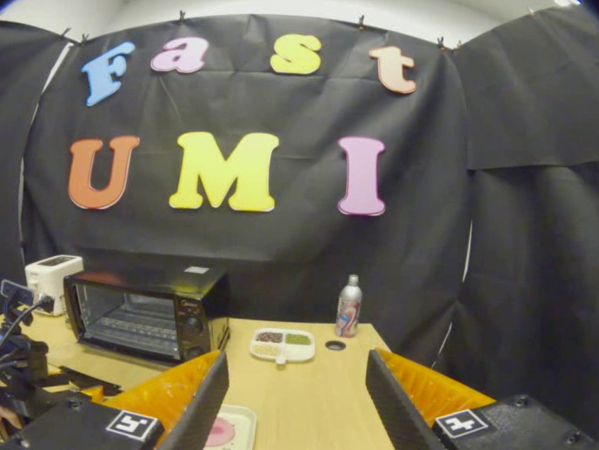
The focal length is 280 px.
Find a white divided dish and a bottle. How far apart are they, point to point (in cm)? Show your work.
White divided dish: pixel (276, 351), depth ~ 62.3 cm
Bottle: pixel (349, 294), depth ~ 71.8 cm
Offset across the image ~ 23.4 cm
Depth offset = 71.8 - 62.3 = 9.5 cm
Distance = sqrt(offset across the image**2 + depth offset**2) = sqrt(23.4**2 + 9.5**2) = 25.3 cm
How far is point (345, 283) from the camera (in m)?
0.900
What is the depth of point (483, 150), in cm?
74.7
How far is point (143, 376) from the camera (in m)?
0.452
